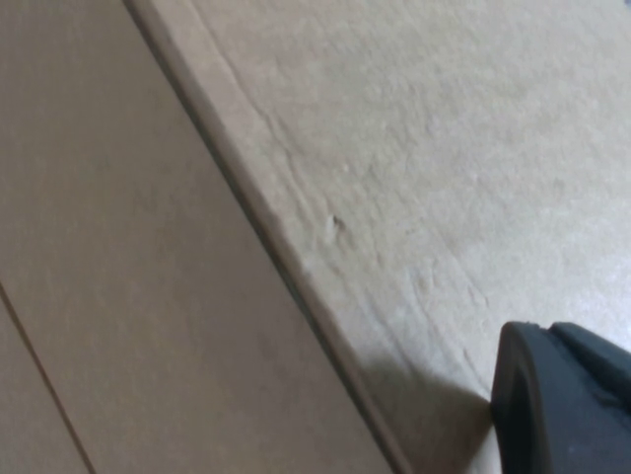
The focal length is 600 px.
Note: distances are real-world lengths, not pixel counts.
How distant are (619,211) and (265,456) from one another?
0.17 m

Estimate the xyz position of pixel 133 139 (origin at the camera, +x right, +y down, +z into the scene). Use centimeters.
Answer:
(-4.1, -2.5, 14.1)

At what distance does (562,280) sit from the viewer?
0.18 metres

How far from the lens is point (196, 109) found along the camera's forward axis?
12.5cm

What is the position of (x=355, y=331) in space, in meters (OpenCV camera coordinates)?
(0.009, 0.017, 0.117)

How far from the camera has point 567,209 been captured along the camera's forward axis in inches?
7.90

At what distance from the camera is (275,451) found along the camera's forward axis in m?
0.13

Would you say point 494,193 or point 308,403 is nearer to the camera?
point 308,403

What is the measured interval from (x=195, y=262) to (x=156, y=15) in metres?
0.05

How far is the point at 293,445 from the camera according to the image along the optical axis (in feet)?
0.42

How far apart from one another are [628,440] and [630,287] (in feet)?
0.49

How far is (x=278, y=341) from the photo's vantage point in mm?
123

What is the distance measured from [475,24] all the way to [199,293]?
0.505 ft

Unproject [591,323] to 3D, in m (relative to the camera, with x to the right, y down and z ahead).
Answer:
(0.082, 0.023, 0.176)

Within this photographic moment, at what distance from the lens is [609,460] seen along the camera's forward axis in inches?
2.36

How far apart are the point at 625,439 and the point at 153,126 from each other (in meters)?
0.11

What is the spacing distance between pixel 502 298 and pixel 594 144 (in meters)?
0.12

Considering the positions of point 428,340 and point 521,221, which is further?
point 521,221

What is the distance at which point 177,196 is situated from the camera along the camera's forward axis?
13.5 centimetres

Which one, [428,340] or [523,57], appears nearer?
[428,340]

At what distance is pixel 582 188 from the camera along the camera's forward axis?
216 millimetres
